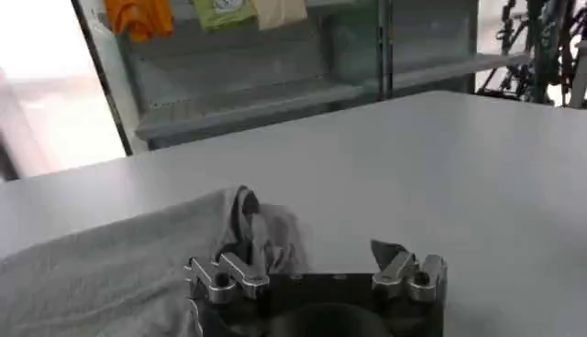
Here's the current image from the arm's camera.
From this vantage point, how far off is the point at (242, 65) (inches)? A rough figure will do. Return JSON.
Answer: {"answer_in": 57}
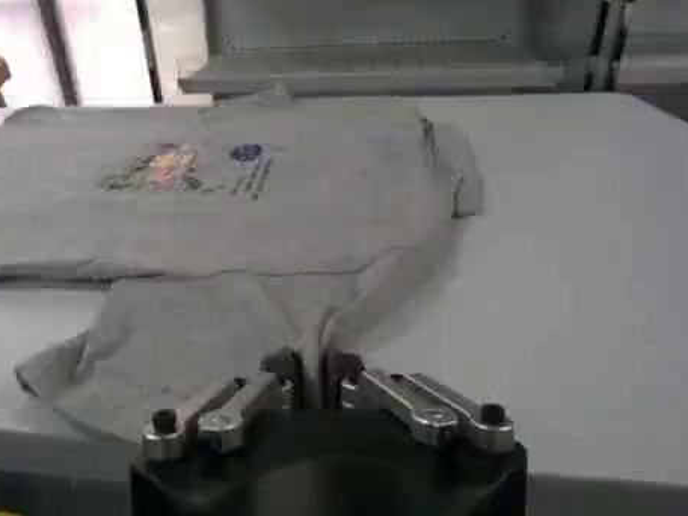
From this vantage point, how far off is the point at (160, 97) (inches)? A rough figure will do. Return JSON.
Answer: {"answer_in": 44}
